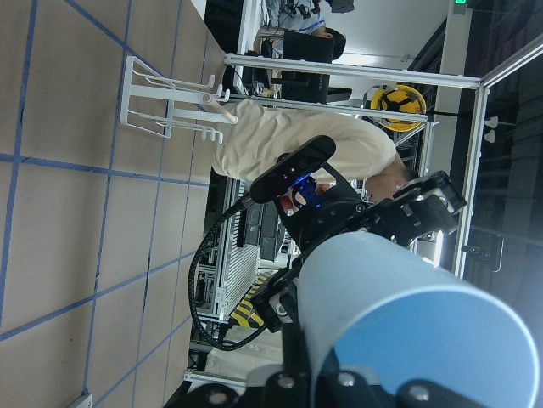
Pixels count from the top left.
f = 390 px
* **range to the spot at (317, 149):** 352 mm.
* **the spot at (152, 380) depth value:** 1124 mm.
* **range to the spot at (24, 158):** 525 mm.
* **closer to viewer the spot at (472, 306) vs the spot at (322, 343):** The spot at (322, 343).
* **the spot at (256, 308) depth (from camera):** 293 mm.
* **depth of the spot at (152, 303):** 1046 mm.
